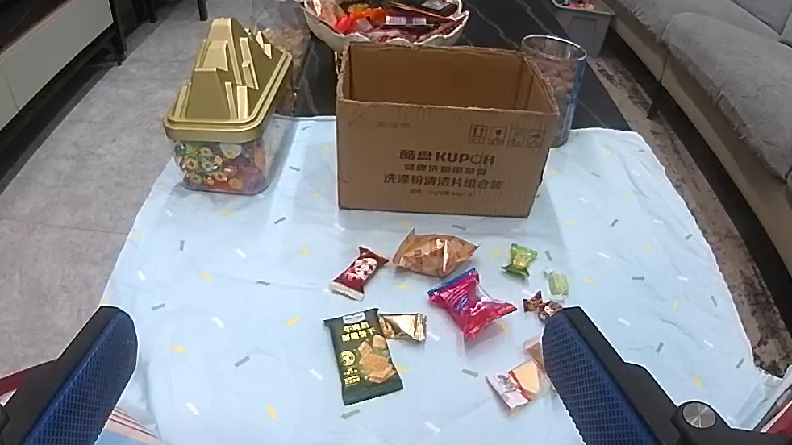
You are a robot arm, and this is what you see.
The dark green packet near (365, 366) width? ~4.7 cm
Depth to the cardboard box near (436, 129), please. ~49.7 cm
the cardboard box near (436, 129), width ~22.7 cm
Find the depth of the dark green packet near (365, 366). ~40.9 cm
